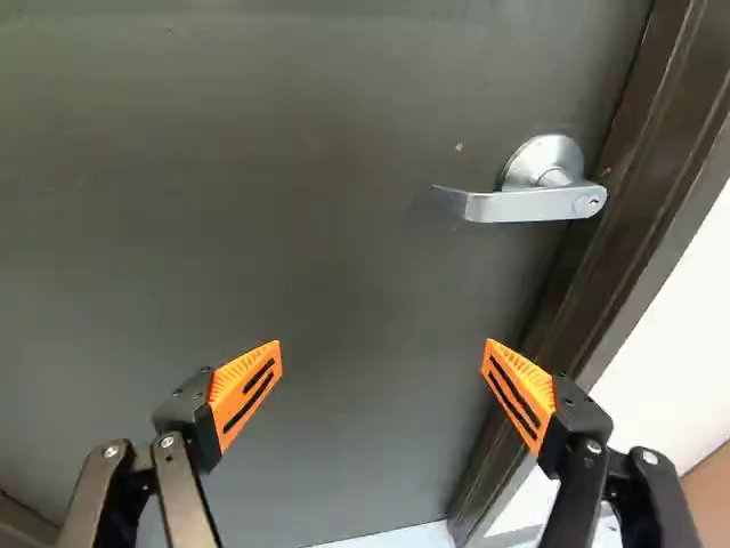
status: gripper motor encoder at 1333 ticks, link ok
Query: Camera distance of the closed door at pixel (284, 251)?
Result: I'd estimate 0.277 metres.
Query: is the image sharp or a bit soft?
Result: a bit soft, but readable
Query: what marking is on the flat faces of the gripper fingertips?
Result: Each fingertip has black slot-like stripes running along its length.
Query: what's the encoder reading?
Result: 1333 ticks
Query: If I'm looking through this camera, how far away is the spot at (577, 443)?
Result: I'd estimate 0.105 metres.
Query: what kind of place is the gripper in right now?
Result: It's indoors, facing a dark door in a brown frame with a white wall to the right.
